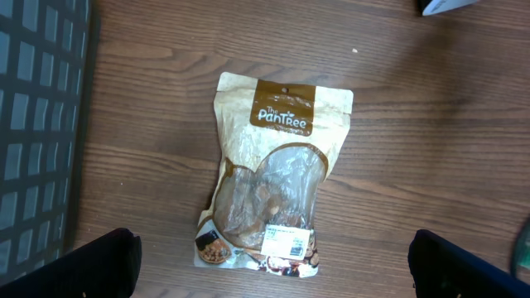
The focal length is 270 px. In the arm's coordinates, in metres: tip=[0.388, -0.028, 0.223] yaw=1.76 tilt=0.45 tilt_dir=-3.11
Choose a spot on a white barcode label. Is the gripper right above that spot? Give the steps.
White barcode label: at (286, 239)
Where the gripper would land: (253, 179)
Gap right in the picture: about 0.036 m
Gap up in the picture: about -0.066 m
Picture right, in the arm's axes = (cos(yaw), sin(yaw)) = (cos(1.76), sin(1.76)) = (-0.188, 0.982)
Picture up, in the arm's axes = (-sin(yaw), cos(yaw)) = (-0.982, -0.188)
Move = gap right * picture right + gap up * picture up = 0.036 * (-0.188, 0.982) + (-0.066) * (-0.982, -0.188) = (0.058, 0.048) m
Goal = tip + move = (0.388, -0.028) + (0.058, 0.048) = (0.446, 0.020) m
Length of the move = sqrt(0.058^2 + 0.048^2) = 0.075 m
Lined up (within 0.02 m)? 0.075 >= 0.02, so no
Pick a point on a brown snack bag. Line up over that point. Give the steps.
Brown snack bag: at (284, 120)
Where the gripper would land: (253, 179)
Gap right in the picture: about 0.034 m
Gap up in the picture: about 0.065 m
Picture right, in the arm's axes = (cos(yaw), sin(yaw)) = (cos(1.76), sin(1.76)) = (-0.188, 0.982)
Picture up, in the arm's axes = (-sin(yaw), cos(yaw)) = (-0.982, -0.188)
Move = gap right * picture right + gap up * picture up = 0.034 * (-0.188, 0.982) + 0.065 * (-0.982, -0.188) = (-0.070, 0.021) m
Goal = tip + move = (0.388, -0.028) + (-0.070, 0.021) = (0.318, -0.007) m
Length of the move = sqrt((-0.070)^2 + 0.021^2) = 0.073 m
Already lined up (within 0.02 m)? 0.073 >= 0.02, so no
